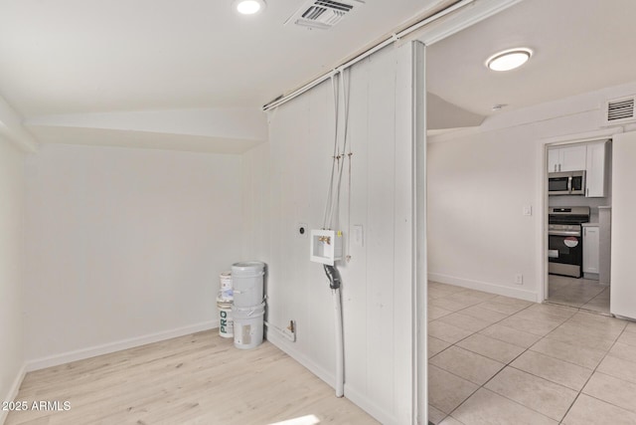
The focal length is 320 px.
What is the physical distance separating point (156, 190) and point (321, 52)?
7.35 feet

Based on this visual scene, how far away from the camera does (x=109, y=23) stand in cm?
132

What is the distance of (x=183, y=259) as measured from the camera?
3439mm

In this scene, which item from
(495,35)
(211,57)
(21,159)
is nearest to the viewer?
(211,57)

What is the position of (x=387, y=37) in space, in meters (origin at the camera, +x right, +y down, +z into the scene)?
(0.40, -1.02, 1.88)

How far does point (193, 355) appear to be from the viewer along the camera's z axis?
2918 millimetres

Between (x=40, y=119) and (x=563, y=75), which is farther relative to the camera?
(x=563, y=75)

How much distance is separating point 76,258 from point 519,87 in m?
4.61

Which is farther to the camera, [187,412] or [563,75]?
[563,75]

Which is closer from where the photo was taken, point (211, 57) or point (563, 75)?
point (211, 57)

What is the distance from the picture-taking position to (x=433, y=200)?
18.0ft

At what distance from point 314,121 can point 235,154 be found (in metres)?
1.45

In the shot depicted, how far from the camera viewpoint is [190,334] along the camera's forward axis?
134 inches

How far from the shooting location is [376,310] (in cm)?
206

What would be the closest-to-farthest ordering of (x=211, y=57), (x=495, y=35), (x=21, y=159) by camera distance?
(x=211, y=57) → (x=495, y=35) → (x=21, y=159)

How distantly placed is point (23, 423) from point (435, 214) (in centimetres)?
534

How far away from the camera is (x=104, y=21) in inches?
51.3

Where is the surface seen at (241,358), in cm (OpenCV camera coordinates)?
(-67, 130, 285)

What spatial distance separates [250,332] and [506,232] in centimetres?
366

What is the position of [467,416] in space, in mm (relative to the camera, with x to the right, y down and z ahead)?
(944, 1286, 2029)

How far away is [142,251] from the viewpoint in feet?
10.6

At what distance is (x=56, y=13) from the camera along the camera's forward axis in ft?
3.93

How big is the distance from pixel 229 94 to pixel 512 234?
13.3 ft
